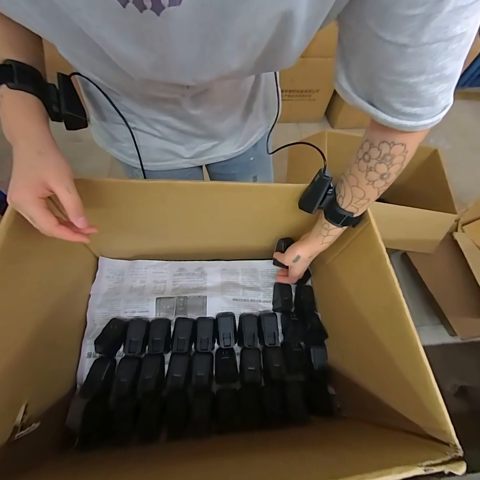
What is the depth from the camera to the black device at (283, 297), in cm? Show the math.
Opposite edges: (282, 283), (282, 313)
Actual span across the line of sight ≈ 6.7 cm
Span in pixels = 313 - 283 = 30 px
Focal length ≈ 240 px
Depth = focal length * actual span / span in pixels = 240 * 6.7 / 30 = 53.6 cm
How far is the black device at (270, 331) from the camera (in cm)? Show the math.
Opposite edges: (267, 312), (270, 346)
Actual span across the line of sight ≈ 7.2 cm
Span in pixels = sqrt((270 - 267)^2 + (346 - 312)^2) = 34 px
Depth = focal length * actual span / span in pixels = 240 * 7.2 / 34 = 50.8 cm
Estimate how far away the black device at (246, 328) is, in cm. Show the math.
Opposite edges: (247, 313), (247, 348)
Actual span across the line of sight ≈ 7.2 cm
Span in pixels = 348 - 313 = 35 px
Depth = focal length * actual span / span in pixels = 240 * 7.2 / 35 = 49.4 cm
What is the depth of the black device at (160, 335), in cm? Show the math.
Opposite edges: (160, 318), (158, 353)
Actual span across the line of sight ≈ 7.1 cm
Span in pixels = sqrt((160 - 158)^2 + (353 - 318)^2) = 35 px
Depth = focal length * actual span / span in pixels = 240 * 7.1 / 35 = 48.7 cm
